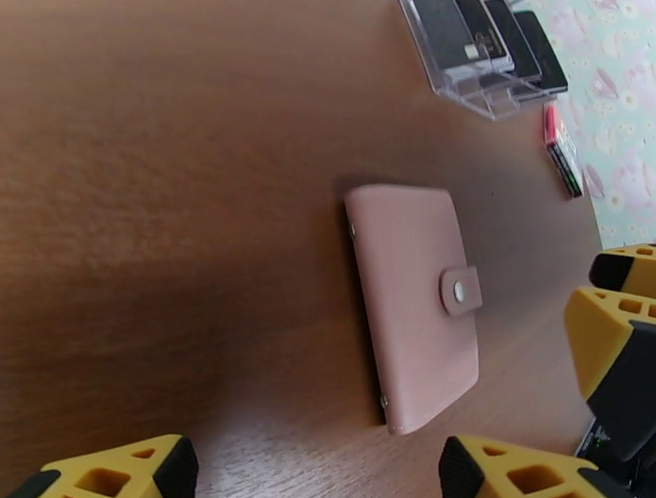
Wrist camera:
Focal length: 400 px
Give the pixel coordinates of a pink holder. Not visible? Then just say "NOT_FOUND". [416, 308]
How far into the scene is pixel [33, 109], counting from the camera (cm)? Just the number. 9.8
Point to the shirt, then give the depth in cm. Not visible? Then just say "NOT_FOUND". NOT_FOUND
